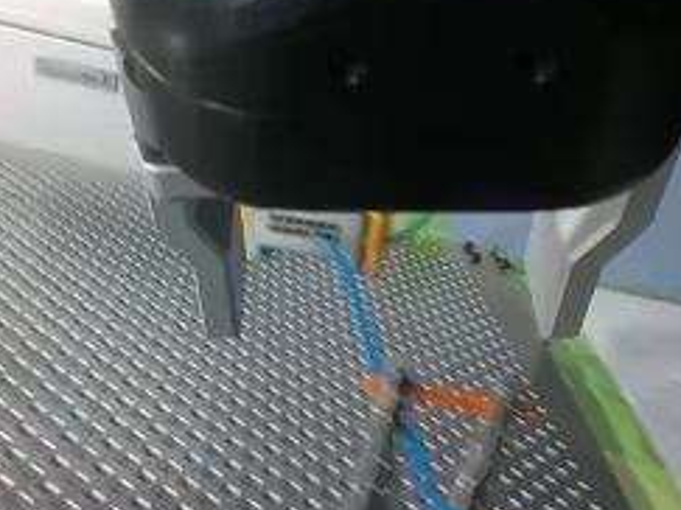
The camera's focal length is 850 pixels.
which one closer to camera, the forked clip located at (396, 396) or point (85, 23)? The forked clip located at (396, 396) sits closer.
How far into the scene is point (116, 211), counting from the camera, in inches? Estimated at 27.9 in.
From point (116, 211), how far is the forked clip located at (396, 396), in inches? Roughly 12.4 in.
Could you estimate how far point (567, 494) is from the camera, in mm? Close to 475 mm.
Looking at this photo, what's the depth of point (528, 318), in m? 0.722 m.
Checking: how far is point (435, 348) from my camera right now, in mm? About 613 mm from the camera.
